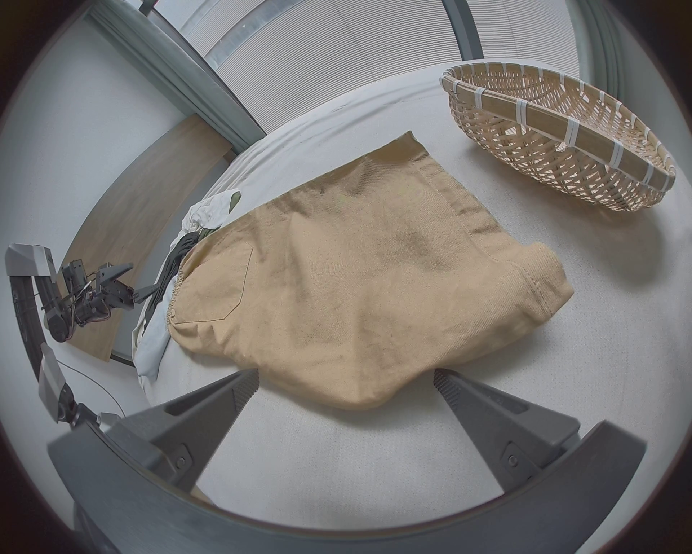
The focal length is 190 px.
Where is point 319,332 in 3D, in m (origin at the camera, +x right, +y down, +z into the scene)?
(-0.018, 0.039, 0.129)

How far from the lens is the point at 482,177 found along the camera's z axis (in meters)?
0.139

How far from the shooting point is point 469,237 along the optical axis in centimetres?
12.1

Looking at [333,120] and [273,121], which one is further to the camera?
[273,121]

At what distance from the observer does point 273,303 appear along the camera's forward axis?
0.569 ft

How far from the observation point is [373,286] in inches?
5.61

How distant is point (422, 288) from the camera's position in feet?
0.393

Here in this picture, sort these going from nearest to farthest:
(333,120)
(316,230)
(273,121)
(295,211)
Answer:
(316,230), (295,211), (333,120), (273,121)

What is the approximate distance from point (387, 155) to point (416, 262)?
0.139m

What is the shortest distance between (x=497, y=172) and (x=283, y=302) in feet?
0.789

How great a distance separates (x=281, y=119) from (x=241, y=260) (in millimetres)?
1280

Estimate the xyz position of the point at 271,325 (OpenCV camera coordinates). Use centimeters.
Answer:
(-6.4, 4.1, 15.3)

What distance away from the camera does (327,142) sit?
0.358m

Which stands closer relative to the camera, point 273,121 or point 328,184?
point 328,184

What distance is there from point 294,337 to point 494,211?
0.188 meters

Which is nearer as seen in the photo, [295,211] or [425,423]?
[425,423]

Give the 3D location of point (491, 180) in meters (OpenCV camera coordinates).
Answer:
(0.135, -0.089, 0.132)

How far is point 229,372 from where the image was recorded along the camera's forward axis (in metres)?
0.187

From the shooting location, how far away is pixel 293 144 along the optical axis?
484 millimetres

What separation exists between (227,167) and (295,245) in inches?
55.53

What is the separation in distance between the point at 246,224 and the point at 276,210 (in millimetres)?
60

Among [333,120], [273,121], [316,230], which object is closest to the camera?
[316,230]

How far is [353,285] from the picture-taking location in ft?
0.496
